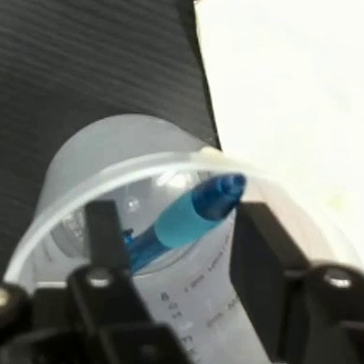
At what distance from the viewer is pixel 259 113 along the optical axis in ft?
0.87

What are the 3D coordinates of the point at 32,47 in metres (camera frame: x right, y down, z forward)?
(-0.053, -0.048, 0.243)

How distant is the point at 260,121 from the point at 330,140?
1.09 inches

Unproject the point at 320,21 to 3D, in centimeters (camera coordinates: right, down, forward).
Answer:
(4.7, -5.7, 25.8)

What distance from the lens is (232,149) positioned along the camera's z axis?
0.27 metres

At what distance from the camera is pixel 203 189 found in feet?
0.51

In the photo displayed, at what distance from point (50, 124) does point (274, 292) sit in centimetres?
13.5

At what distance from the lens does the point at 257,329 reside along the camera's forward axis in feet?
0.51

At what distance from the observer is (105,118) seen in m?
0.26

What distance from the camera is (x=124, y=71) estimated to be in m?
0.25

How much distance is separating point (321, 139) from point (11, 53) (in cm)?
11.9

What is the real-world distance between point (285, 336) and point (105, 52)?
14.0 cm

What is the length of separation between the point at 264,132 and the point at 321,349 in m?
0.15

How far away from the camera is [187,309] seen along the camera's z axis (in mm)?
251

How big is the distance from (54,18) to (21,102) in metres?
0.03

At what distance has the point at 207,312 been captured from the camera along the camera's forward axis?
0.24 metres

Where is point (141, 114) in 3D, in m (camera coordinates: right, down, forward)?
(-0.015, -0.025, 0.259)

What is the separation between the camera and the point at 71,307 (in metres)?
0.12
